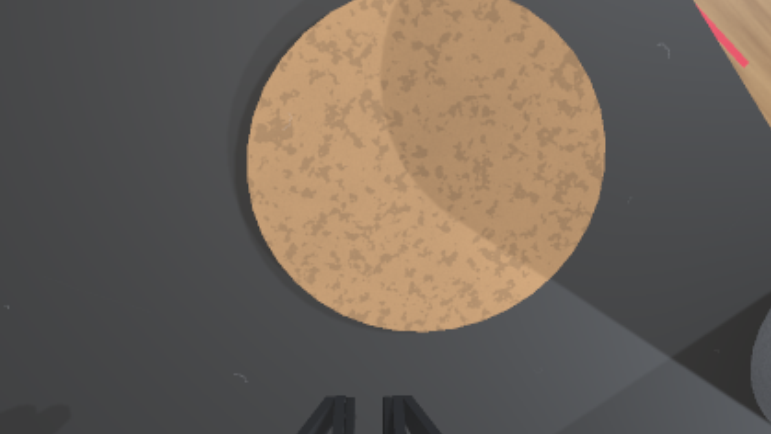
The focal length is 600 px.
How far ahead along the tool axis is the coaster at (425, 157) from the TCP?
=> 83 mm along the approach axis.
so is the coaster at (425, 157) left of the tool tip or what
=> no
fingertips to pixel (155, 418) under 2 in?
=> no
